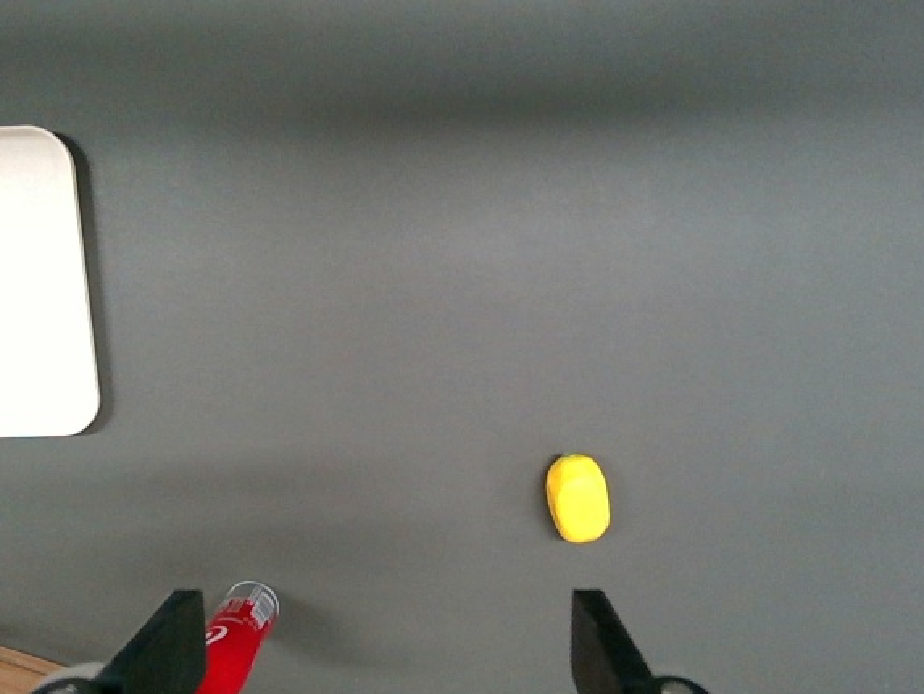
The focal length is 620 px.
What's the spacing between the jaw tips and the bottle at x=239, y=628?
A) 42.5 cm
B) 21.2 cm
C) 5.3 cm
D) 10.5 cm
A
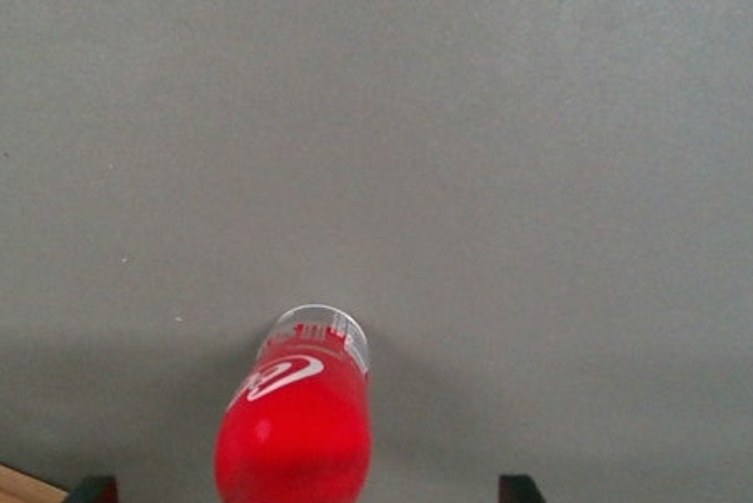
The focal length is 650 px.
What's the spacing between the jaw tips and the bottle at x=294, y=433?
A) 1.1 cm
B) 0.6 cm
C) 2.1 cm
D) 3.8 cm
D
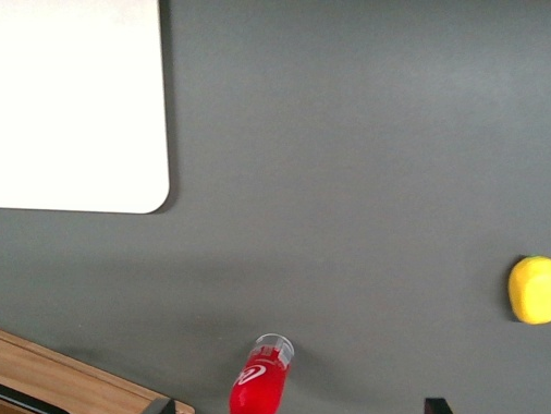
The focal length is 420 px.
What's the spacing between the jaw tips and the bottle at x=257, y=389?
A) 124.3 cm
B) 13.2 cm
C) 58.9 cm
D) 27.9 cm
D
